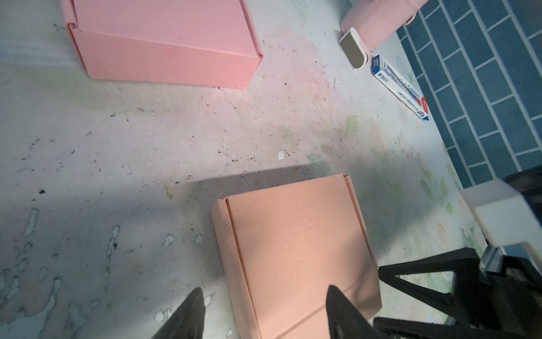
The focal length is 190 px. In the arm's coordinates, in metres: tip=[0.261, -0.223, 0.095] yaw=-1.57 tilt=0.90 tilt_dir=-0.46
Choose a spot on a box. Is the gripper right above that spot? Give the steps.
Box: pixel (174, 41)
Spot straight below the gripper: (213, 277)
Error right in the image ~ -0.058 m
Error up in the image ~ 0.174 m
Image right, in the arm's axes = (cos(yaw), sin(yaw)) = (cos(-1.57), sin(-1.57)) = (0.001, -1.000)
Image up, in the arm's axes = (-sin(yaw), cos(yaw)) = (1.000, 0.001)
Move = error right * image right + error up * image up = -0.058 * (0.001, -1.000) + 0.174 * (1.000, 0.001) = (0.174, 0.058) m
Goal = tip + move = (0.261, -0.223) + (0.174, 0.058) = (0.435, -0.165) m
Distance to move = sqrt(0.174**2 + 0.058**2) = 0.183 m
Lined up (within 0.02 m)? 0.183 >= 0.02, so no
